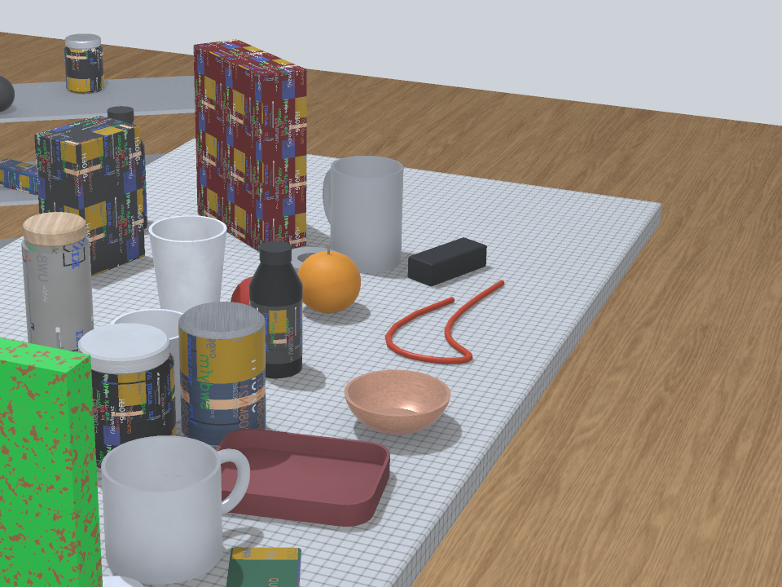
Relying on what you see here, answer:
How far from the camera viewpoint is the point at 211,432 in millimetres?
1388

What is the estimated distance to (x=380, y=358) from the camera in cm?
157.8

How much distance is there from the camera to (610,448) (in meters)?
3.45

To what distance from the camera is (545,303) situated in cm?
171.6

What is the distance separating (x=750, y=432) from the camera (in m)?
3.54

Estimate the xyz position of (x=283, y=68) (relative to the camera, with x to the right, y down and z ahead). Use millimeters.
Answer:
(-119, -247, 1779)

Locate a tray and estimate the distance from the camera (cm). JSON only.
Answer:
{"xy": [307, 476], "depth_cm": 134.9}

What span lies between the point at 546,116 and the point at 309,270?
426.0 cm

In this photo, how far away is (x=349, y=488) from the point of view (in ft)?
4.37

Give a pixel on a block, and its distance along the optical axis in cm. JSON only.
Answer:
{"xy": [446, 262], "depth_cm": 175.8}

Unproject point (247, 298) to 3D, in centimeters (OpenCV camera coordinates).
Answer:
(-14.1, 0.5, 159.0)

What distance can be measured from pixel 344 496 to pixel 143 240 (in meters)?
0.59

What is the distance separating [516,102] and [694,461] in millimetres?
2785

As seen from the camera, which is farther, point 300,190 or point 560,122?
point 560,122

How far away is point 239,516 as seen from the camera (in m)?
1.29

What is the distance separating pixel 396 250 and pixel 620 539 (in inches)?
58.13

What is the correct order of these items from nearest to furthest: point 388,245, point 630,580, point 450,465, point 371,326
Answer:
1. point 450,465
2. point 371,326
3. point 388,245
4. point 630,580

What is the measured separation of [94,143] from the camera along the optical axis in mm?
1710

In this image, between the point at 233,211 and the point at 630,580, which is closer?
the point at 233,211
